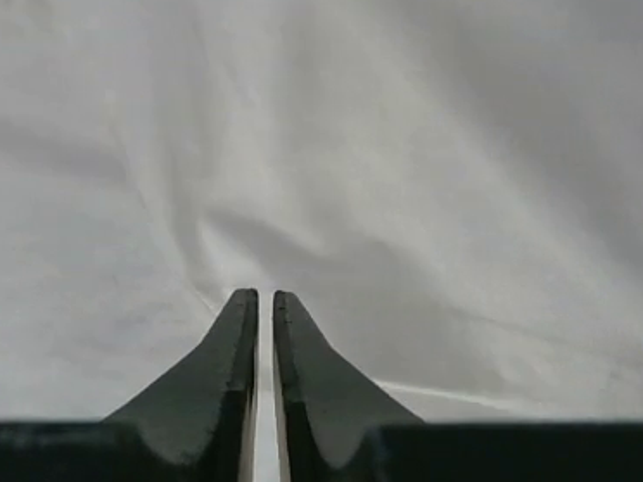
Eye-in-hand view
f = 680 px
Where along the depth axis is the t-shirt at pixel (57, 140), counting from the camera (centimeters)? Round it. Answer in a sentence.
The estimated depth of the t-shirt at pixel (57, 140) from the camera is 23 centimeters.
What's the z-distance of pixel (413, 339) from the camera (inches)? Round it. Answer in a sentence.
The camera sees pixel (413, 339) at a depth of 9 inches.
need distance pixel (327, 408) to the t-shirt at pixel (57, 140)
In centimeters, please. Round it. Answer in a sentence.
Pixel (327, 408) and the t-shirt at pixel (57, 140) are 18 centimeters apart.
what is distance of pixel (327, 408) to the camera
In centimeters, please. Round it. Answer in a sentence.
The estimated depth of pixel (327, 408) from the camera is 8 centimeters.
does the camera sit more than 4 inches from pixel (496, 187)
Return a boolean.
True
